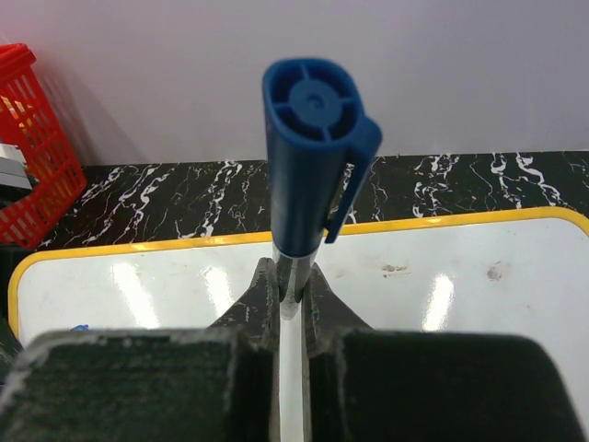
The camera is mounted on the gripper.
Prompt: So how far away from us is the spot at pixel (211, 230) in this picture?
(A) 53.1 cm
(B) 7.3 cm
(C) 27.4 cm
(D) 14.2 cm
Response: (A) 53.1 cm

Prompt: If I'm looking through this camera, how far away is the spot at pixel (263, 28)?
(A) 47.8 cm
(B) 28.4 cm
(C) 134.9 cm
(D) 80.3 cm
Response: (A) 47.8 cm

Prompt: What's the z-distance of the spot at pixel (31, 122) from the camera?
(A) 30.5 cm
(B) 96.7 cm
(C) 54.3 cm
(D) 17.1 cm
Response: (C) 54.3 cm

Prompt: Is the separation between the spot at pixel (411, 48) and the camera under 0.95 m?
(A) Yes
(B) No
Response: (A) Yes

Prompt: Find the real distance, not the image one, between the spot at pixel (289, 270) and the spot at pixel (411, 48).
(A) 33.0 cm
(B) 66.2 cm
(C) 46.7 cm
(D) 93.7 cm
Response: (C) 46.7 cm

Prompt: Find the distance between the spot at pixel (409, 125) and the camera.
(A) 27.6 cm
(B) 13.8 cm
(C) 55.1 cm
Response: (C) 55.1 cm

